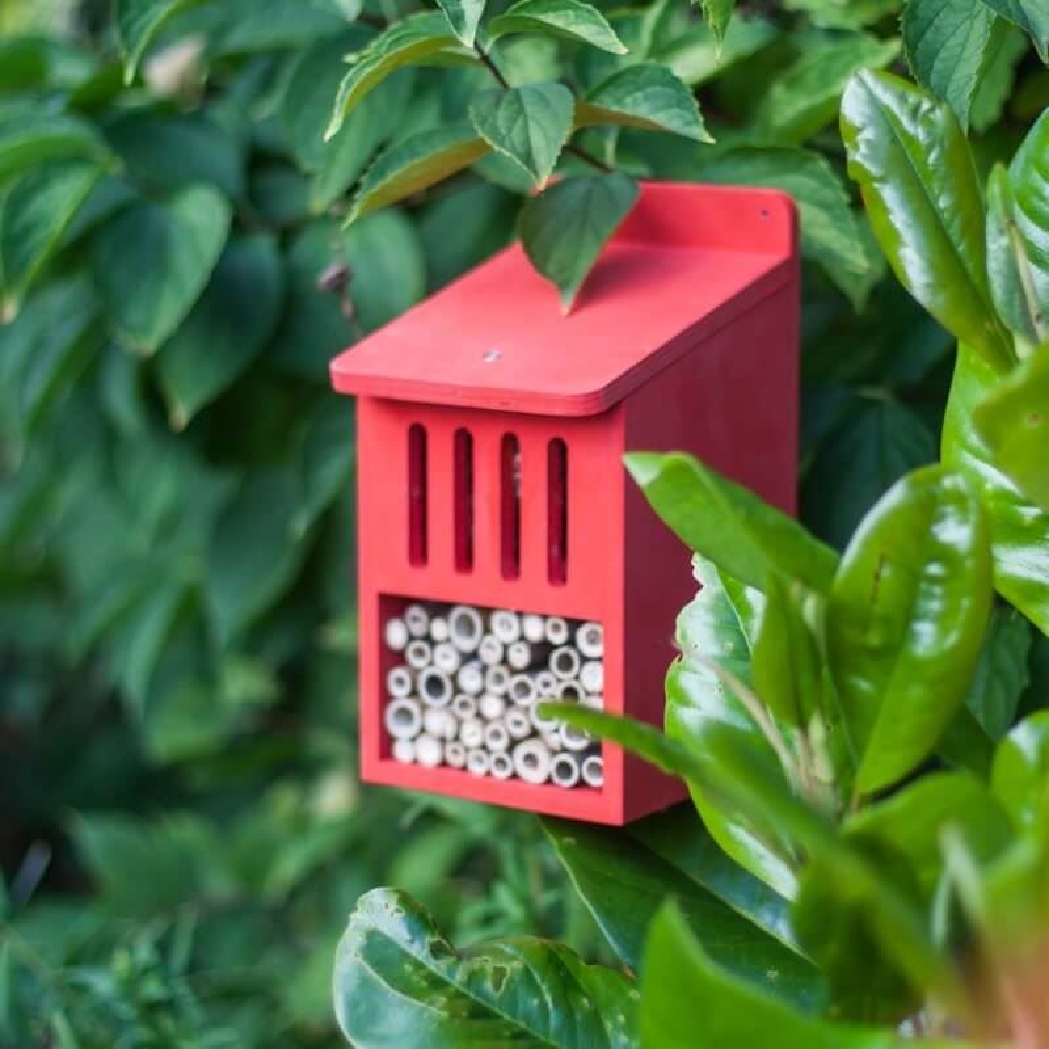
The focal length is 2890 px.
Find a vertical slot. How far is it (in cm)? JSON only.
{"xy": [557, 512], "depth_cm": 104.1}
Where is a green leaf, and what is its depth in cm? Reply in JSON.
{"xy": [909, 622], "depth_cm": 83.7}
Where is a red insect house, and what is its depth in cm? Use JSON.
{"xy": [557, 493], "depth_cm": 103.9}
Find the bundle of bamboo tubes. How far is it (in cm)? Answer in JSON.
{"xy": [493, 692], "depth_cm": 106.1}
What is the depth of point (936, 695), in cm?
83.3
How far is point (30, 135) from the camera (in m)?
1.194
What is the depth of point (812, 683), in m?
0.851
